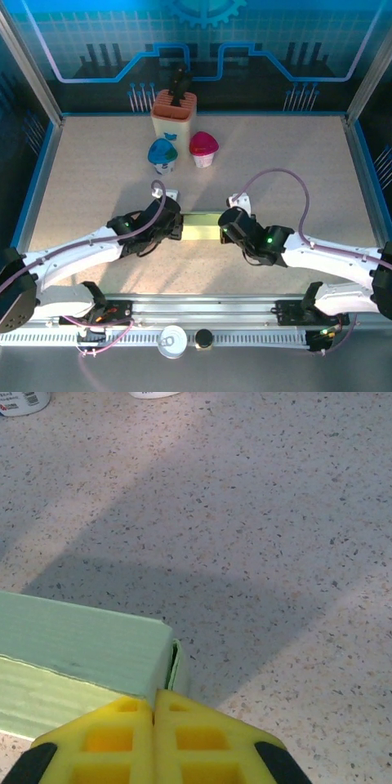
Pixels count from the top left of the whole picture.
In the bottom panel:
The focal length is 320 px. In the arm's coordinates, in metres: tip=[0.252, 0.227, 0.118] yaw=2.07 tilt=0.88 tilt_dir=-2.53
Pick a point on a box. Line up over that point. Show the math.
Box: at (35, 638)
Going straight down, the gripper lands at: (179, 720)
Error right in the picture ≈ -0.036 m
Error up in the picture ≈ 0.021 m
Picture right, in the arm's axes = (cos(yaw), sin(yaw)) = (cos(2.07), sin(2.07)) = (-0.479, 0.878)
Picture up, in the arm's axes = (-sin(yaw), cos(yaw)) = (-0.878, -0.479)
Move = error right * picture right + error up * picture up = -0.036 * (-0.479, 0.878) + 0.021 * (-0.878, -0.479) = (-0.001, -0.042) m
New position = tip + move = (0.252, 0.227) + (-0.001, -0.042) = (0.251, 0.185) m
Distance to move = sqrt((-0.001)^2 + (-0.042)^2) = 0.042 m
Lined up before the move (within 0.02 m)? 0.042 >= 0.02, so no
